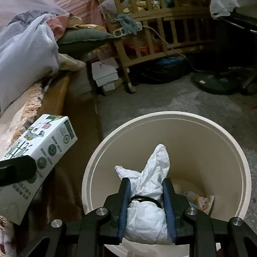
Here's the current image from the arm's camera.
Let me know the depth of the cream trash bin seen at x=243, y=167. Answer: 171 mm.
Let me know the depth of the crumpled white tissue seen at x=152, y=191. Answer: 99 mm.
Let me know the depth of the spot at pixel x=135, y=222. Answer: 78 mm.
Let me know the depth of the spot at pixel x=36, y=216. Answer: 121 mm.
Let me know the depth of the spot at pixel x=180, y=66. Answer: 964 mm.
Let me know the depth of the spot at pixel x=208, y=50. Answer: 897 mm.
